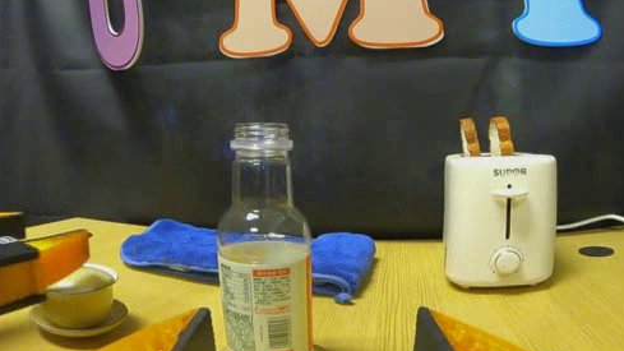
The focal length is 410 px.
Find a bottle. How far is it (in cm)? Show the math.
Location: (266, 246)
Edges: (218, 253), (310, 252)
Size in the image = sqrt((310 - 218)**2 + (253 - 252)**2) = 92 px
Physical size ~ 6.2 cm
Distance = focal length * physical size / size in the image = 410 * 6.2 / 92 = 27.6 cm
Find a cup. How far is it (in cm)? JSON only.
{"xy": [78, 298], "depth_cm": 27.8}
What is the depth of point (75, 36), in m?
0.80
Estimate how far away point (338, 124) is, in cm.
70.9
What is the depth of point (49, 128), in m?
0.82
